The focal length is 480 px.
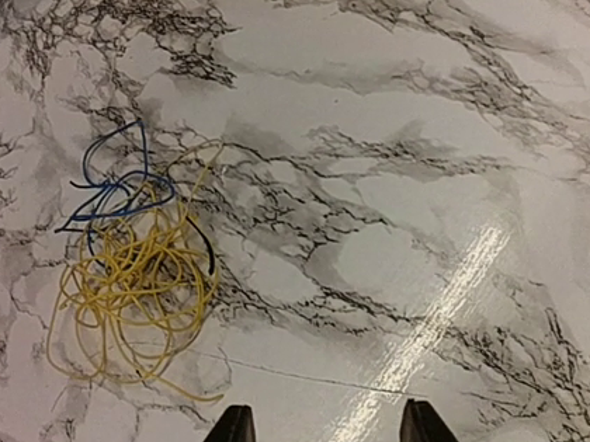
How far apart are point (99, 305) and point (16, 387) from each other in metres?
0.10

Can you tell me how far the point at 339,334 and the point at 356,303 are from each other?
19mm

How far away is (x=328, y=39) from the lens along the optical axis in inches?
13.02

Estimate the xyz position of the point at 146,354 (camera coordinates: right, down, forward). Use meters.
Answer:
(-0.092, 0.083, 0.284)

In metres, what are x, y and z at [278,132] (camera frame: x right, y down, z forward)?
(-0.011, -0.058, 0.313)

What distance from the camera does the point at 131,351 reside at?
28.7cm

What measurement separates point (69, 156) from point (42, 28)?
190mm

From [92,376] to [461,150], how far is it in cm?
27.3

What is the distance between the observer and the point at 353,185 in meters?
0.29

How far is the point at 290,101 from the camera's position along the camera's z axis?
0.32 metres

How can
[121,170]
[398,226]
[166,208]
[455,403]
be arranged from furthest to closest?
1. [121,170]
2. [166,208]
3. [398,226]
4. [455,403]

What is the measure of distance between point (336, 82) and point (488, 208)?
13.2 centimetres

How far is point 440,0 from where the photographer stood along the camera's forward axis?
0.32 meters

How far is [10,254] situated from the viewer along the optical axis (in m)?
0.34

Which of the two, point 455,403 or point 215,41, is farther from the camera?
point 215,41

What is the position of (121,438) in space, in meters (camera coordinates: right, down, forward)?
(-0.108, 0.136, 0.269)

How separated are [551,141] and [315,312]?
0.17m

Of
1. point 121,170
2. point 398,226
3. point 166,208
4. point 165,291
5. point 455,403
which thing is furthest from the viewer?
point 121,170

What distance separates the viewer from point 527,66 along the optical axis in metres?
0.28

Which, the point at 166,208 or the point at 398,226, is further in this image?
the point at 166,208

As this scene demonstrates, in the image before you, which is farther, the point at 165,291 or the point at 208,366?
the point at 165,291

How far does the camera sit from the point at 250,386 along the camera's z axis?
26.2 cm

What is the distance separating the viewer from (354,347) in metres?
0.26
